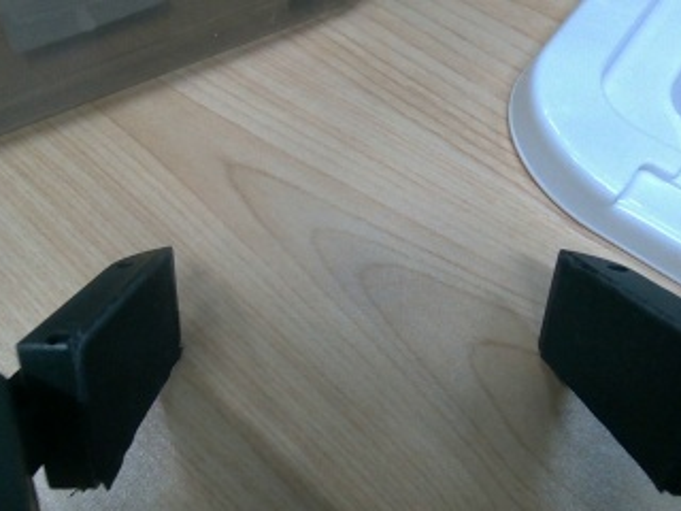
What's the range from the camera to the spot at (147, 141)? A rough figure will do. 13 centimetres
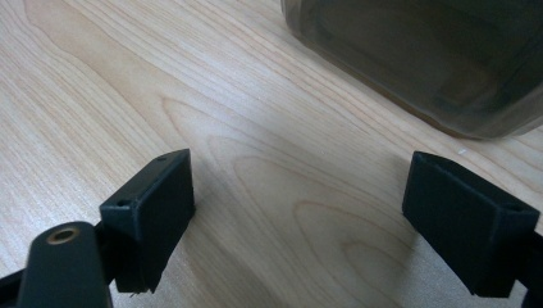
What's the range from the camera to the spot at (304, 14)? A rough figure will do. 13 centimetres
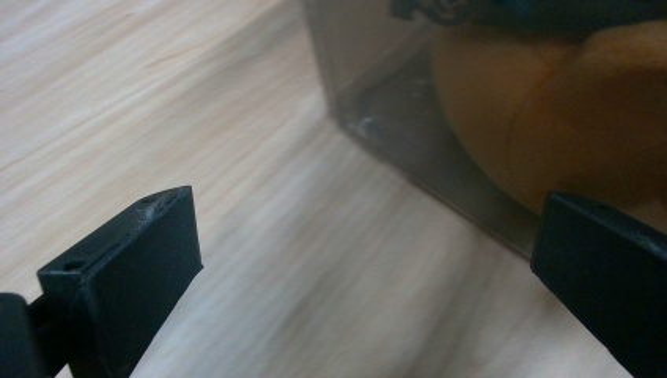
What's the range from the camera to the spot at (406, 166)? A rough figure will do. 15 centimetres
